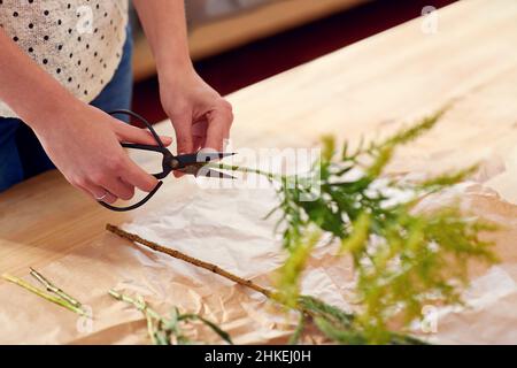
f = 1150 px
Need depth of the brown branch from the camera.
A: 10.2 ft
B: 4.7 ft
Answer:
B
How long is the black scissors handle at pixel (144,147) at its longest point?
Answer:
0.4 ft.
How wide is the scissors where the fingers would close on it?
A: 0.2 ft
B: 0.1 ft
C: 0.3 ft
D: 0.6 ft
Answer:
C
